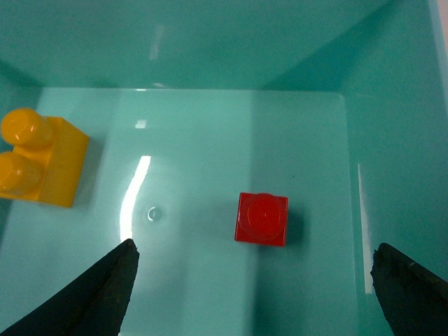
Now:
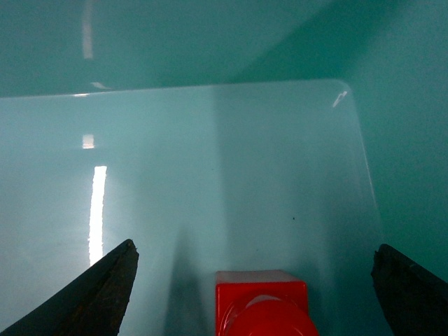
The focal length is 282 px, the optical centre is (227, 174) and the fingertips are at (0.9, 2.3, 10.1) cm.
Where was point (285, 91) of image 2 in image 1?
[300, 97]
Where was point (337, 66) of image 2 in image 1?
[335, 84]
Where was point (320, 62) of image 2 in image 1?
[324, 81]
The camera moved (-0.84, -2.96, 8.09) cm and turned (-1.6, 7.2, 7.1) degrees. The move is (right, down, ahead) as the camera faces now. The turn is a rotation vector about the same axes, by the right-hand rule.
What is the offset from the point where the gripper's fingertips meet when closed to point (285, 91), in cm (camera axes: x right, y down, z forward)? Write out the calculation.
Match in image 1: (300, 97)
Lens distortion: small
Corrected for the turn = (300, 97) rotated by (1.6, -7.2, -7.1) degrees = (253, 84)
Parallax in x = 253 − 285 = -32 px
Pixels from centre = 253 − 227 = 26 px
Depth = (focal length × move right − pixels from centre × move ahead) / parallax = (282 × (-0.84) − 26 × 8.09) / (-32) = (-236.88 − 210.34) / (-32) = -447.22 / (-32) = 14.0 cm
Right of the camera = (x − centre x) × depth / focal length = (285 − 227) × 14.0 / 282 = 2.9 cm
Down from the camera = (y − centre y) × depth / focal length = (91 − 174) × 14.0 / 282 = -4.1 cm
From the fingertips = (right, down, depth) − fingertips = (2.9, -4.1, 14.0) − (0.9, 2.3, 10.1) = (2.0, -6.4, 3.9) cm
If I closed now, would that point be between the fingertips? no
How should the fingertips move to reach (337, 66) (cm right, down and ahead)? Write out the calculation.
Match in image 1: (335, 84)
Lens distortion: small
Corrected for the turn = (335, 84) rotated by (1.6, -7.2, -7.1) degrees = (285, 68)
Parallax in x = 285 − 337 = -52 px
Pixels from centre = 285 − 227 = 58 px
Depth = (focal length × move right − pixels from centre × move ahead) / parallax = (282 × (-0.84) − 58 × 8.09) / (-52) = (-236.88 − 469.22) / (-52) = -706.1 / (-52) = 13.6 cm
Right of the camera = (x − centre x) × depth / focal length = (337 − 227) × 13.6 / 282 = 5.3 cm
Down from the camera = (y − centre y) × depth / focal length = (66 − 174) × 13.6 / 282 = -5.2 cm
From the fingertips = (right, down, depth) − fingertips = (5.3, -5.2, 13.6) − (0.9, 2.3, 10.1) = (4.4, -7.5, 3.5) cm
If I closed now, would that point be between the fingertips? no
